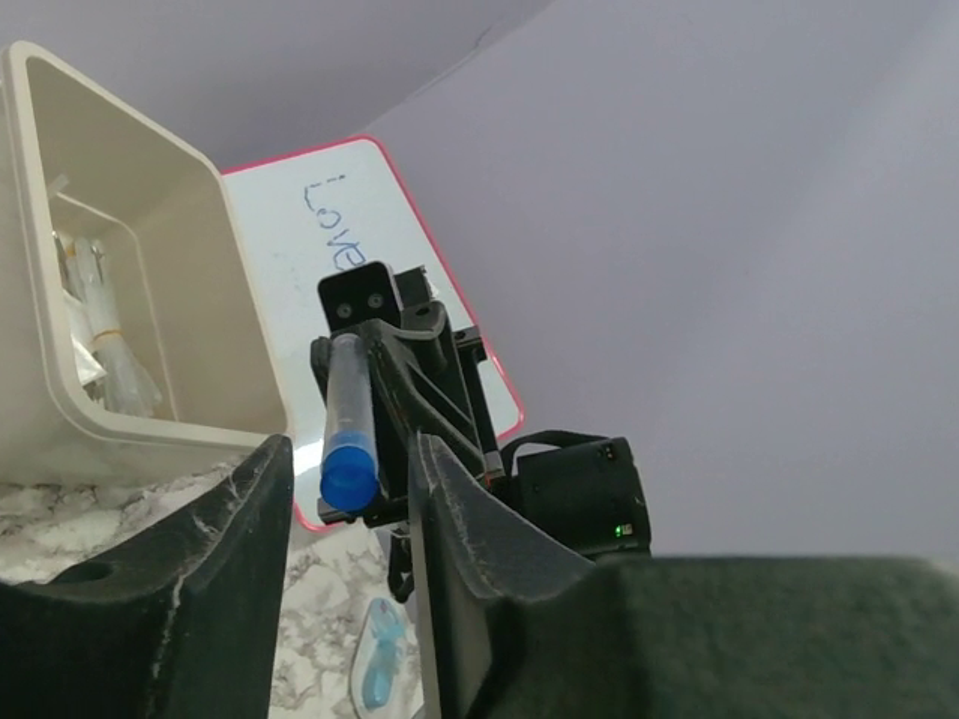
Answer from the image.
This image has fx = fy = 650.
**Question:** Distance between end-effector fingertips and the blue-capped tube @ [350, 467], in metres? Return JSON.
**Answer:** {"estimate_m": 0.006}

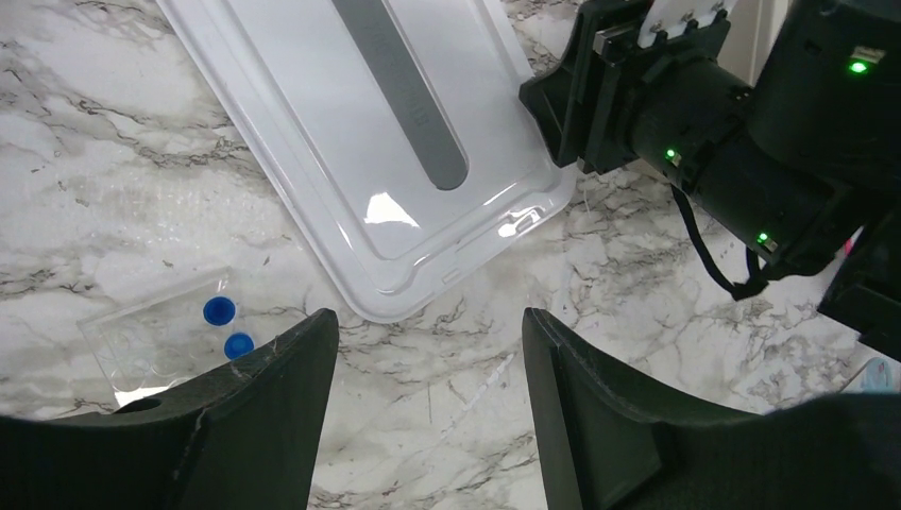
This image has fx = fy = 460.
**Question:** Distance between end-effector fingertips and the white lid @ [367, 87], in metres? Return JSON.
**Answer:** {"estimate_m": 0.220}

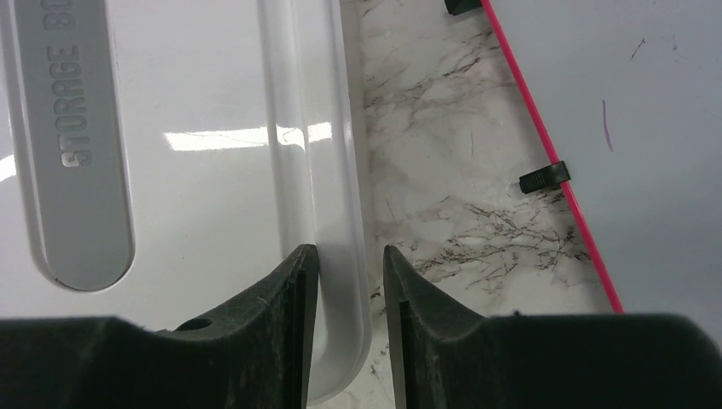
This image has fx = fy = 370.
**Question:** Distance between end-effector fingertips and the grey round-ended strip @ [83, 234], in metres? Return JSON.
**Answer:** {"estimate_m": 0.126}

